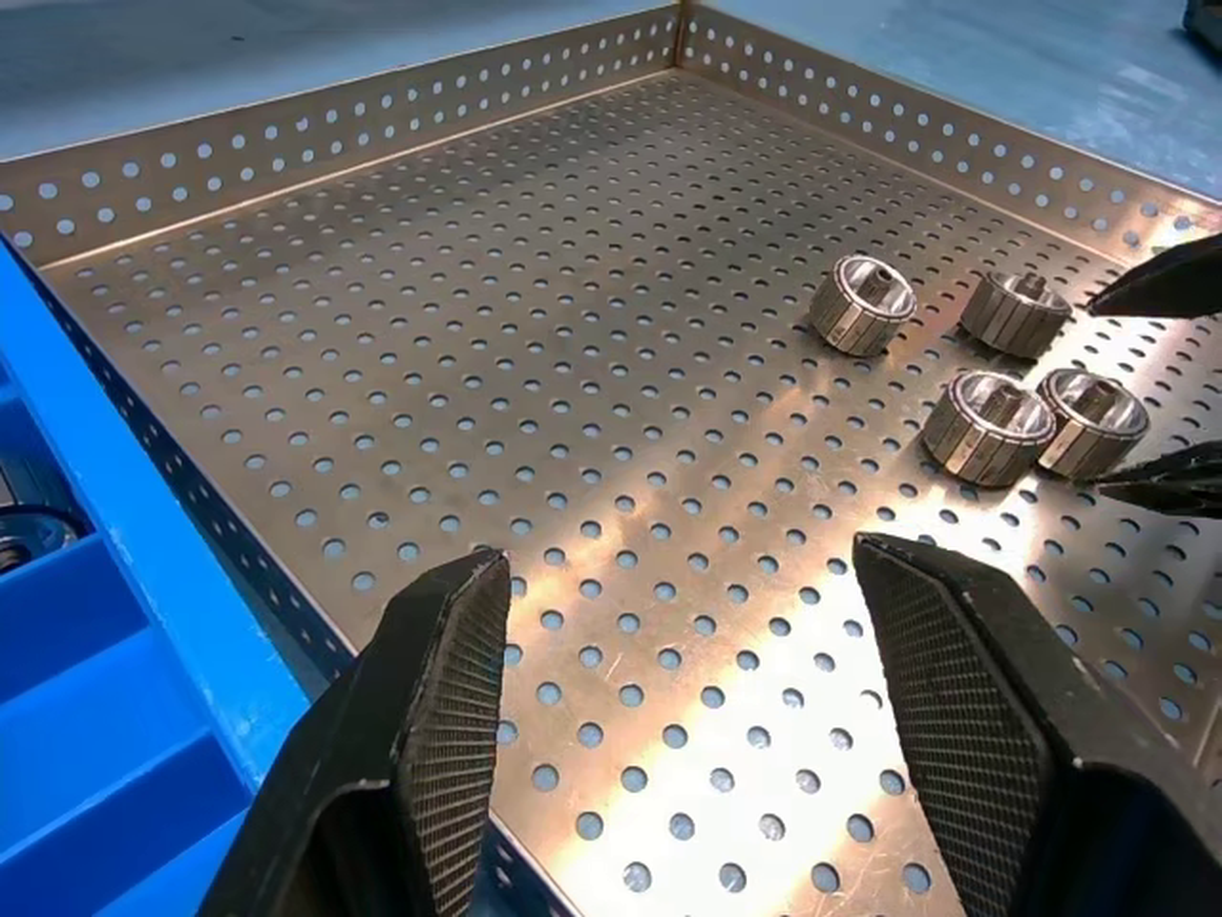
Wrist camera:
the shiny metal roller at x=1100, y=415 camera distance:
10 in.
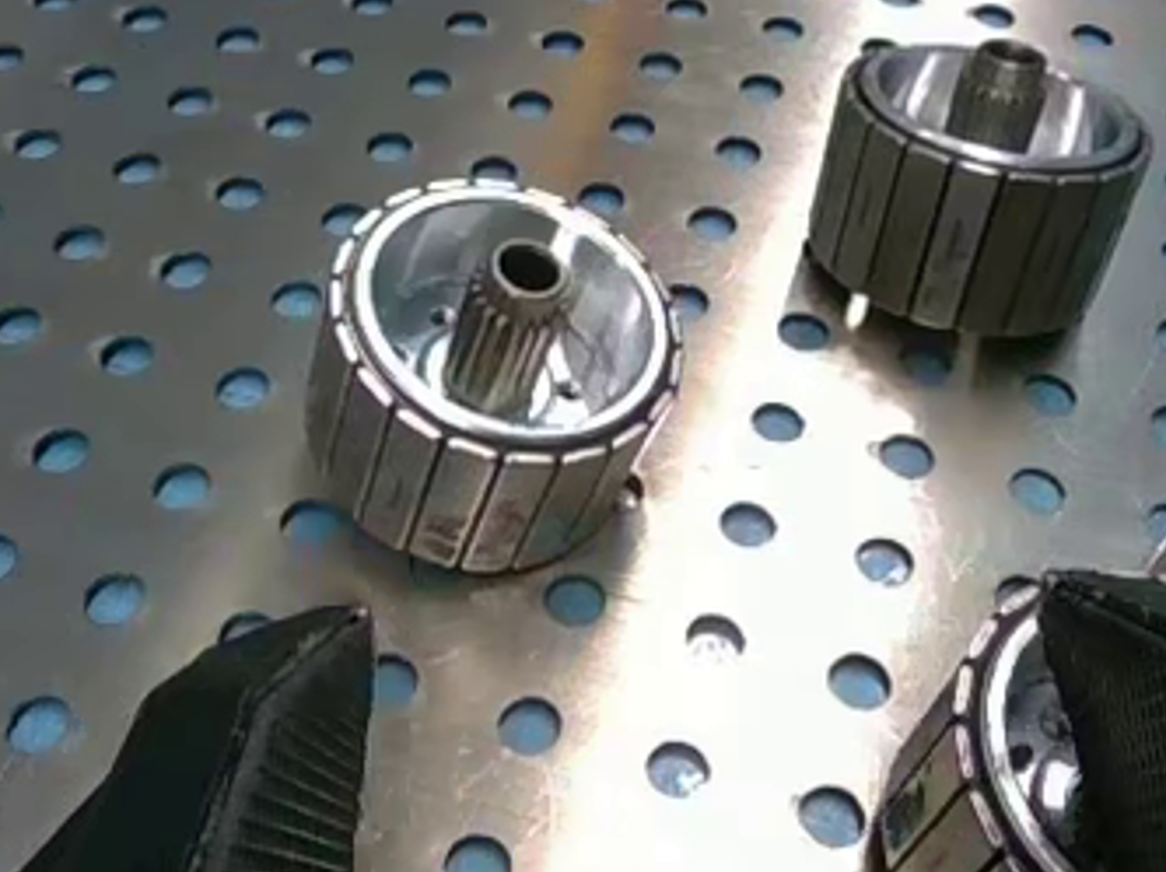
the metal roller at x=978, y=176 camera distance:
6 in.
